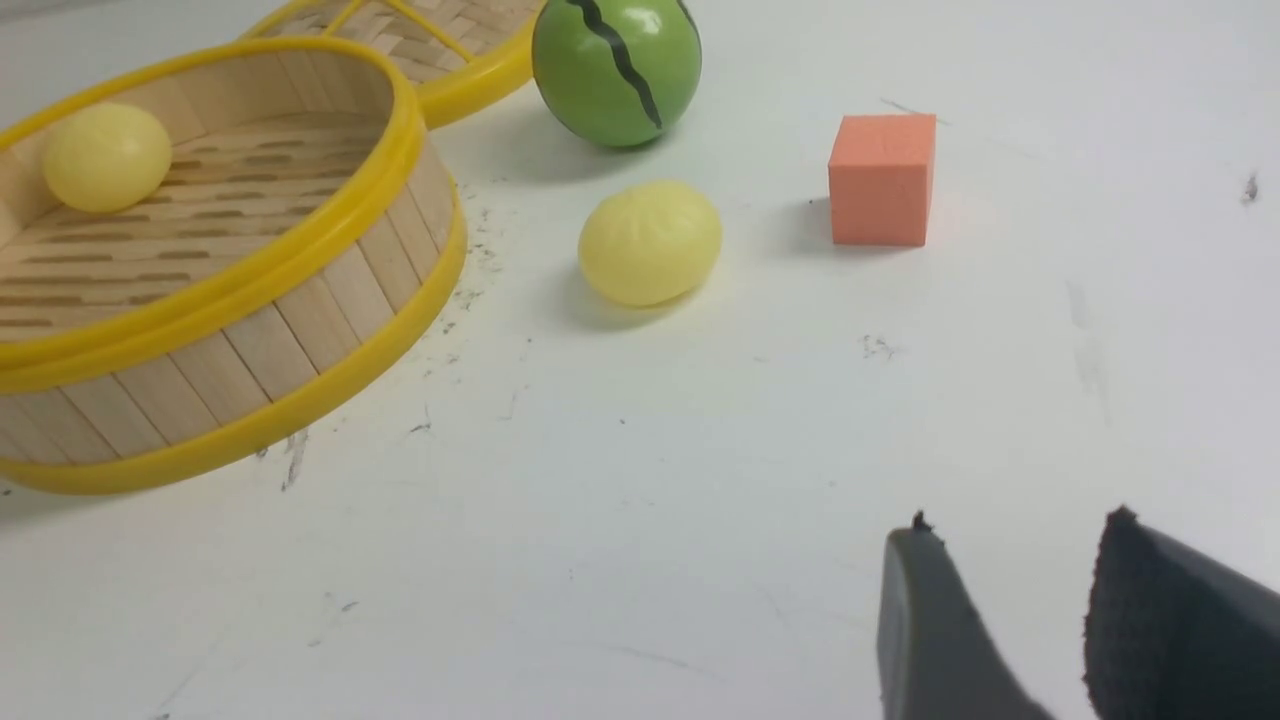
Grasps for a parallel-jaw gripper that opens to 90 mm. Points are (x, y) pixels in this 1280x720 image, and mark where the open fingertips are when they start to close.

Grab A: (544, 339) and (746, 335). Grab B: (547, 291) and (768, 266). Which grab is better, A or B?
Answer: B

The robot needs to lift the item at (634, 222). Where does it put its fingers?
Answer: [[566, 271], [754, 258]]

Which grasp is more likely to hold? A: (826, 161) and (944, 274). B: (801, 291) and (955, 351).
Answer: A

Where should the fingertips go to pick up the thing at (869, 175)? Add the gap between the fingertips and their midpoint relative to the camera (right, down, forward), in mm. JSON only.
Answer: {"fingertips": [[809, 169], [947, 275]], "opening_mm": 85, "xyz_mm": [76, -57, 325]}

